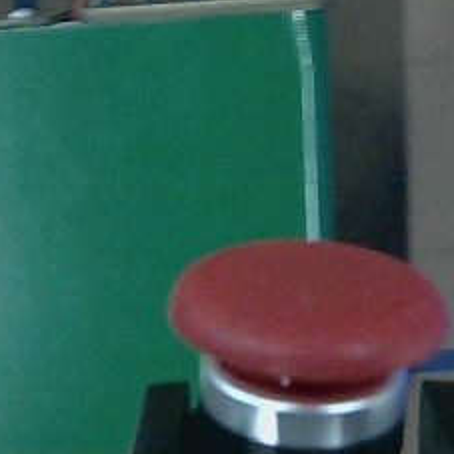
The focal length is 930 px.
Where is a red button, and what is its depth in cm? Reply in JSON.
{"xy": [319, 319], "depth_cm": 13.2}
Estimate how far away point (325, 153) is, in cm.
31.3
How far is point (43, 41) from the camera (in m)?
0.301
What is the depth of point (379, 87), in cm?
37.5
